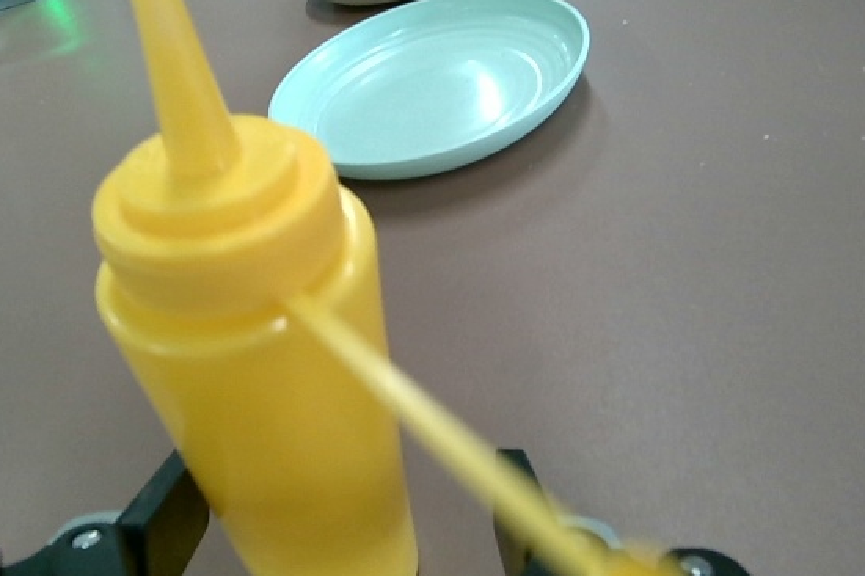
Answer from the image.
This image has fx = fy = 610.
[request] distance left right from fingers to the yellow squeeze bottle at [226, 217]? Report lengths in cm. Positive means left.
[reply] 1.3
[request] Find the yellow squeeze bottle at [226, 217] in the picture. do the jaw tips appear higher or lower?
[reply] Lower
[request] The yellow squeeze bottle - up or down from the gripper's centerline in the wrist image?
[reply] up
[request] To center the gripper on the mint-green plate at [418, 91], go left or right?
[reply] right
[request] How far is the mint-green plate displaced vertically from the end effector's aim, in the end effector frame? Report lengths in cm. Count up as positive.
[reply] 13.5
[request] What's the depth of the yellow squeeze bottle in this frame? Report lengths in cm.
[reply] 8.4
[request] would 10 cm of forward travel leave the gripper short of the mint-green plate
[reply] Yes
